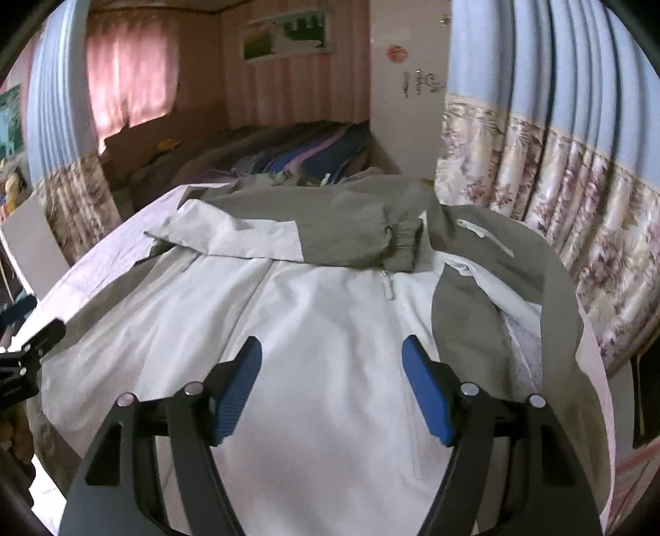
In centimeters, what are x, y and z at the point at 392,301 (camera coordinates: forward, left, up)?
(27.5, -6.8, -3.4)

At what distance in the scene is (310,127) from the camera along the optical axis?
8.117 ft

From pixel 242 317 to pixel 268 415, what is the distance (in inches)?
4.43

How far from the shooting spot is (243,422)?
6.57 inches

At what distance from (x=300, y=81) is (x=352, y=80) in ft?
2.215

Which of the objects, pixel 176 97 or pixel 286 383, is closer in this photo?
pixel 286 383

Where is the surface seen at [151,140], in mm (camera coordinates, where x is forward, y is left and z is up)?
(1972, 1951, 1413)

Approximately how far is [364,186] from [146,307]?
38.2 centimetres

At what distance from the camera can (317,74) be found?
2.431 m

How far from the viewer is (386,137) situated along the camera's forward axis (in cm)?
226.2

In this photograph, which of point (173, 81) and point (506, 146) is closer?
point (506, 146)

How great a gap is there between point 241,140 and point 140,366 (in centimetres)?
239.0

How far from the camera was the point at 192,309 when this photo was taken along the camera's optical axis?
261mm

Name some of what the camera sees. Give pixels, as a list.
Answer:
- flowered curtain (576,206)

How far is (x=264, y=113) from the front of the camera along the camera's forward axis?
2.918 metres

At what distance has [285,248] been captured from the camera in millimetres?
322

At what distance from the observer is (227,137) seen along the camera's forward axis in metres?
2.355

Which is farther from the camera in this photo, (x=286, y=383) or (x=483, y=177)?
(x=483, y=177)
